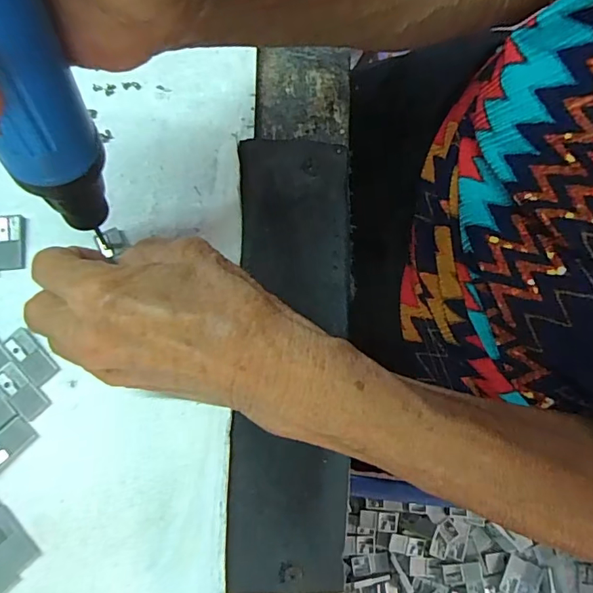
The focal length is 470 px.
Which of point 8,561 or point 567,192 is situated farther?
point 567,192

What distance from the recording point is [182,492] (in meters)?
0.209

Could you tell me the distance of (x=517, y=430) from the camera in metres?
0.194

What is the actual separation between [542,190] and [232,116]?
162 mm

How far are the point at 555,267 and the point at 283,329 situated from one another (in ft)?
0.477

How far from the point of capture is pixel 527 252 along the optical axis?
0.249 m

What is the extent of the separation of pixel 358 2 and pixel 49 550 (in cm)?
27.1

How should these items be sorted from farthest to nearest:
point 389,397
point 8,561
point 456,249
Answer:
point 456,249, point 8,561, point 389,397

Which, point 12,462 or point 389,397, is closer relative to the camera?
point 389,397

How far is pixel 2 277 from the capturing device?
23.6 cm

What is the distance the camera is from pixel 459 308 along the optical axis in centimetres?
29.3

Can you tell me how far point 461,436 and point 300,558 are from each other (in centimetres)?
8.6

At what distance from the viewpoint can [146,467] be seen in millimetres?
214

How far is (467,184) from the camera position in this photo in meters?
0.281

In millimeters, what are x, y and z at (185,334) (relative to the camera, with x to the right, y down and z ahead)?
(-40, 14, 170)

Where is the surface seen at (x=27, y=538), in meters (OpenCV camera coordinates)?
(-0.120, 0.108, 0.205)

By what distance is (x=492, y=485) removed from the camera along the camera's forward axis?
18.6cm

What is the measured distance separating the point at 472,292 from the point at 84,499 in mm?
232

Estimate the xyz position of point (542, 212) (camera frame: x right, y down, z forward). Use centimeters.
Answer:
(11.7, -4.0, 23.1)

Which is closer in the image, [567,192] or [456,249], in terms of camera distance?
[567,192]

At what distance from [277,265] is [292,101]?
0.100 m

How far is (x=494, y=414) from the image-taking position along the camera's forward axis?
19.8 centimetres

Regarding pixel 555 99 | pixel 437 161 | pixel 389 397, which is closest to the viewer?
pixel 389 397
